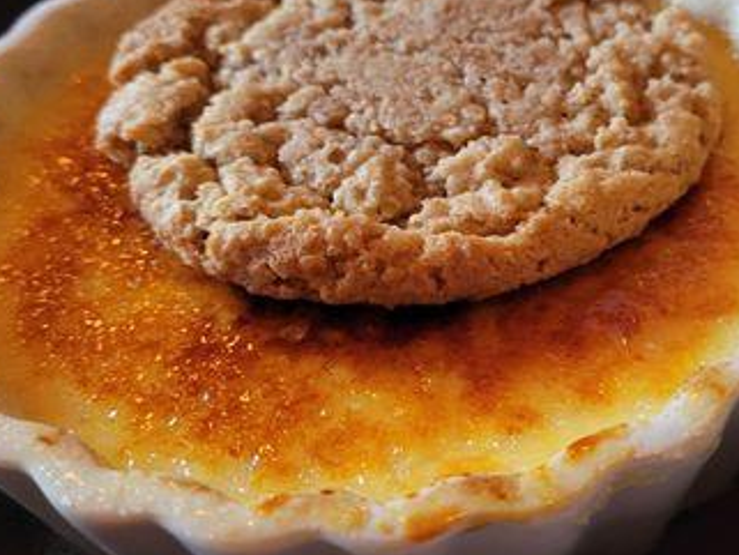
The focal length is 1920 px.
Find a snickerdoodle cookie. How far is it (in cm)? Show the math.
Location: (410, 116)
Edges: (97, 139), (710, 93)
Apparent size = √((710 − 97)² + (139 − 93)²) = 615 px
Real size ≈ 7.7 cm
Distance = focal length × real size ÷ apparent size = 1920 × 7.7 ÷ 615 = 24.0 cm
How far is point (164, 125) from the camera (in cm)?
24.1
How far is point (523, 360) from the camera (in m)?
0.218
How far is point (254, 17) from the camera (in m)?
0.261
